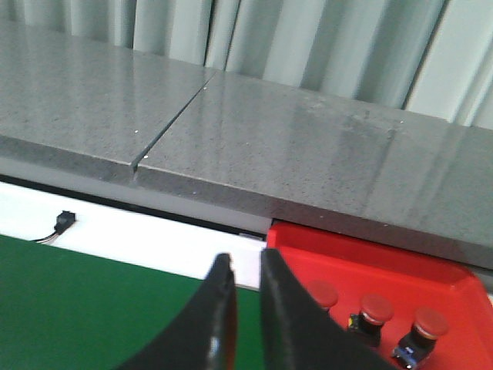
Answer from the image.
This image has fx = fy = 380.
> Is the round red button cap @ (375, 304) leftward or rightward of the gripper?
right
> How far is the round red button cap @ (375, 304) beyond where the jaws currently end, along the gripper axis (centimetres)?
26.2 centimetres
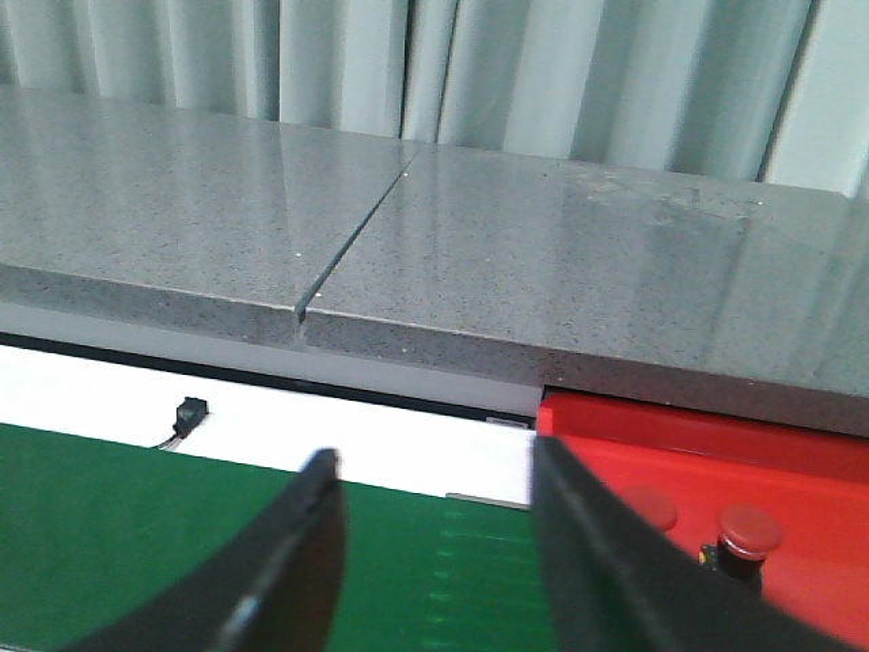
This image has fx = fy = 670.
> Is the red button @ (752, 535) leftward or rightward of the gripper?
right
> How far is the red button @ (752, 535) beyond where the jaws currently end, along the gripper axis (centimetres)?
24.2 centimetres
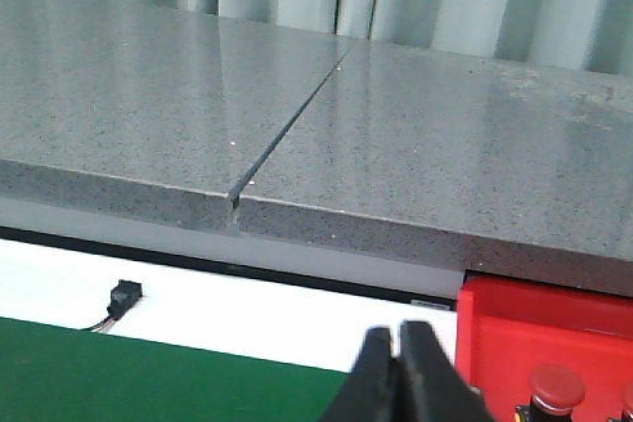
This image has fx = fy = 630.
> Is the red button @ (556, 385) leftward or rightward of the gripper?
right
> How far is the red button @ (556, 385) beyond where the jaws currently end, along the gripper axis (centimetres)?
27.3 centimetres
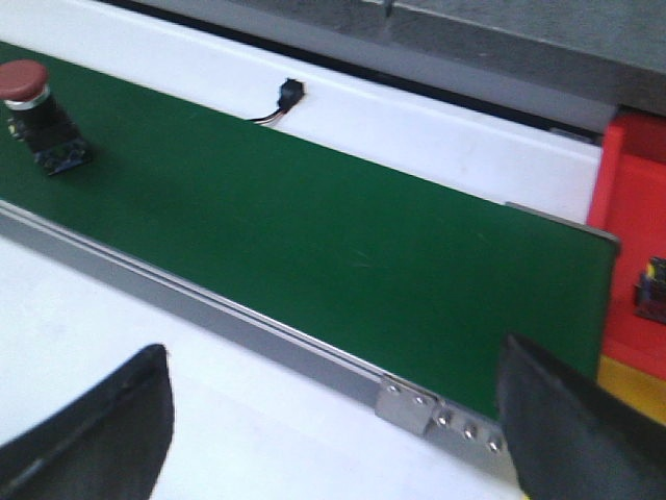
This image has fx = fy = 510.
> Is the red button leftward or rightward of the gripper?
left
> How far is the red button beyond where the jaws currently end, along the gripper axis (centimetres)?
24.2 centimetres
